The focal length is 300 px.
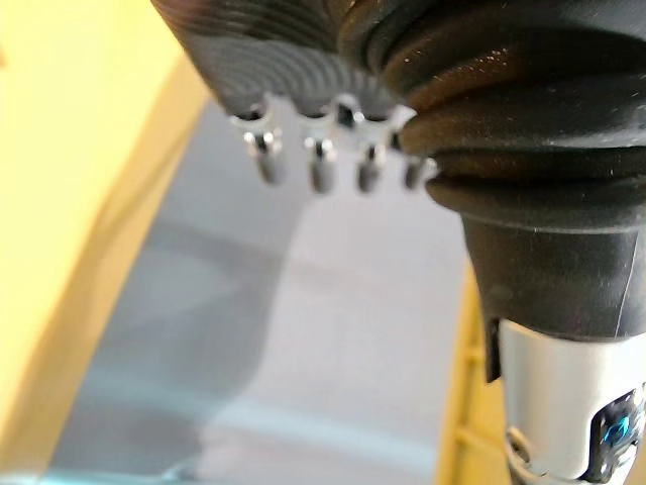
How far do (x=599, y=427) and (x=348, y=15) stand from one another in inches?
4.17

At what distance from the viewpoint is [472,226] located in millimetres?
71

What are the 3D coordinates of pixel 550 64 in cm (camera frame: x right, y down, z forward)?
(3.3, -2.9, 4.7)

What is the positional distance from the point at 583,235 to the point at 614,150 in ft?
0.048

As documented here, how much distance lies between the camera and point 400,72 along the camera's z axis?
0.064 m

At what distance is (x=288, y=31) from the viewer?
73mm

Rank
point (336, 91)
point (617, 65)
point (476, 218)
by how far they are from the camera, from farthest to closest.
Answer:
point (336, 91)
point (476, 218)
point (617, 65)

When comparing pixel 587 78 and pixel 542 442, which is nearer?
pixel 587 78

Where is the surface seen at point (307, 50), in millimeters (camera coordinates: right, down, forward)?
(-7, -51, 77)

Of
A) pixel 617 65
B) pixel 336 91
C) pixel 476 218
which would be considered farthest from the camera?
pixel 336 91

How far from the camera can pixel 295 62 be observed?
8.2 centimetres

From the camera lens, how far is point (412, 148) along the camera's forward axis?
0.075 metres

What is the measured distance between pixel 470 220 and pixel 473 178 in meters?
0.010

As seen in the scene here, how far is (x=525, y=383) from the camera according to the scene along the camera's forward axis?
0.073 metres

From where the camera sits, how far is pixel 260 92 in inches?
3.76

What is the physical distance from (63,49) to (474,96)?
269mm

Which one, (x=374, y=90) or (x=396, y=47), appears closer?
(x=396, y=47)

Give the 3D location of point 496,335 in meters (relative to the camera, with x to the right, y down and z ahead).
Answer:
(0.041, 0.021, 0.077)

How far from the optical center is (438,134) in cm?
6.3

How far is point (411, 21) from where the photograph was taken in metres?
0.056

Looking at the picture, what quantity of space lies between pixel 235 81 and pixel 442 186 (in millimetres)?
67

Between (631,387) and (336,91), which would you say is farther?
(336,91)

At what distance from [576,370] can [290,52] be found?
0.324 feet
